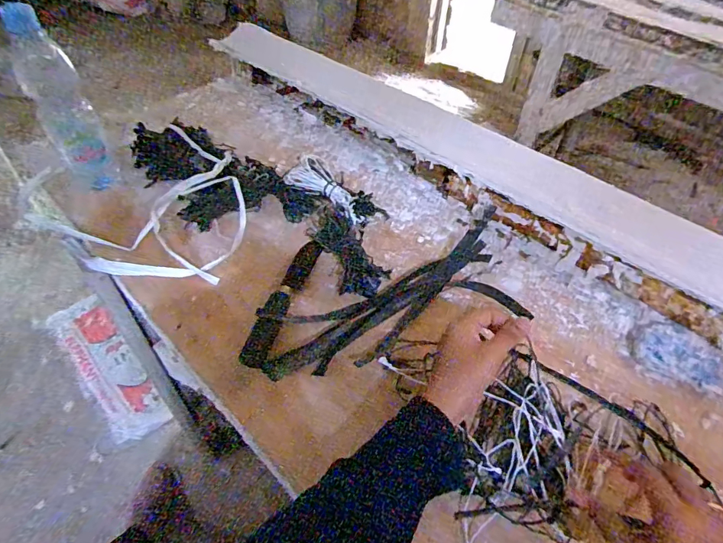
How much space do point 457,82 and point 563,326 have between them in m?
2.344

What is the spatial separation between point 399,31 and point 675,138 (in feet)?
5.207

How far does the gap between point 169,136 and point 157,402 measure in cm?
81.5

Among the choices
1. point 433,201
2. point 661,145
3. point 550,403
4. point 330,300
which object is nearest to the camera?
point 550,403

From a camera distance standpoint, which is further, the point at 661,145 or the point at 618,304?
the point at 661,145

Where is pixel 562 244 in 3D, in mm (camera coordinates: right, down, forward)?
(273, -37, 588)

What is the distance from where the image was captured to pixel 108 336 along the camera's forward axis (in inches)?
50.73

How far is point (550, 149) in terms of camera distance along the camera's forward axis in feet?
6.752

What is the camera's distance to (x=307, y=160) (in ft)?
2.065

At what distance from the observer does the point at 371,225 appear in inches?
24.59

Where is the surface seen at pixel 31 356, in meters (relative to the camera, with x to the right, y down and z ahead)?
(-0.955, 0.244, 1.265)

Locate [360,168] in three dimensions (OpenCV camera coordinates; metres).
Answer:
(-0.002, -0.170, 0.718)

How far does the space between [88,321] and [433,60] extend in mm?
2290

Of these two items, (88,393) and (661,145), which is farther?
(661,145)

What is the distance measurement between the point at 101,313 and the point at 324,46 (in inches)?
81.54

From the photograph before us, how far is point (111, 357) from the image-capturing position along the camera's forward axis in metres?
1.251

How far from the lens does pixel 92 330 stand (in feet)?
4.203

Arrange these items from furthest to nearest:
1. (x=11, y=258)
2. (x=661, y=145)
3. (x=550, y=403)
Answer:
(x=661, y=145) > (x=11, y=258) > (x=550, y=403)

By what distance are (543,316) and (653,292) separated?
135mm

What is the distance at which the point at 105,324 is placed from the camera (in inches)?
51.11

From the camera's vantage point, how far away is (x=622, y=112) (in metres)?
2.038

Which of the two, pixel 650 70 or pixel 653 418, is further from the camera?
pixel 650 70

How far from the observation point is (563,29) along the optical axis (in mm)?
1256
